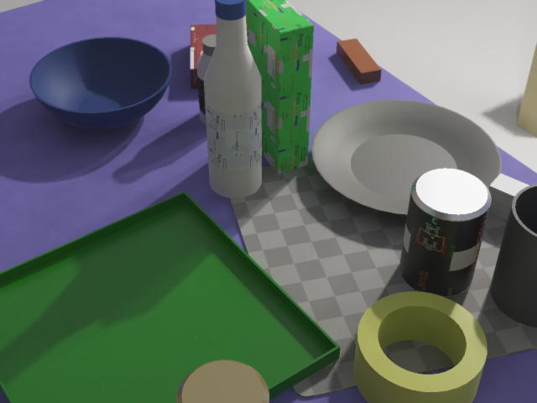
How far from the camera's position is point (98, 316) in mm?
789

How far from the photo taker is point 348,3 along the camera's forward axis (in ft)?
10.534

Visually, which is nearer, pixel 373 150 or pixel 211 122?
pixel 211 122

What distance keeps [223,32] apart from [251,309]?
27.2 cm

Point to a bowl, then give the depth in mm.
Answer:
[101, 81], 1092 mm

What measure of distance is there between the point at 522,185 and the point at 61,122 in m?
0.562

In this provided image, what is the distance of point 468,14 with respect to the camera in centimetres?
314.8

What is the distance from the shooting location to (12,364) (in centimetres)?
74.5

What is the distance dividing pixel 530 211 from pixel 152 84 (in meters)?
0.515

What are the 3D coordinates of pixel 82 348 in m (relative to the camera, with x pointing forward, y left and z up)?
(0.759, 0.171, -0.136)

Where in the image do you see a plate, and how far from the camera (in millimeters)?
(398, 150), 986 millimeters

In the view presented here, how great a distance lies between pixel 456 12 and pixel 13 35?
2298 mm

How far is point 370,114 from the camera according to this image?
102.0 centimetres

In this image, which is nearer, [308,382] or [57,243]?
[308,382]

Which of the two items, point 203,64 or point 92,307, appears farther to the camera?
point 203,64

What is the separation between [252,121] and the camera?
0.866 meters

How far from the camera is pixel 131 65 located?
1092 millimetres

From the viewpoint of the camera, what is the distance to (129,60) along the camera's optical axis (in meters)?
1.093

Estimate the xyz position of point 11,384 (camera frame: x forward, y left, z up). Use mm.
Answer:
(729, 228, -162)
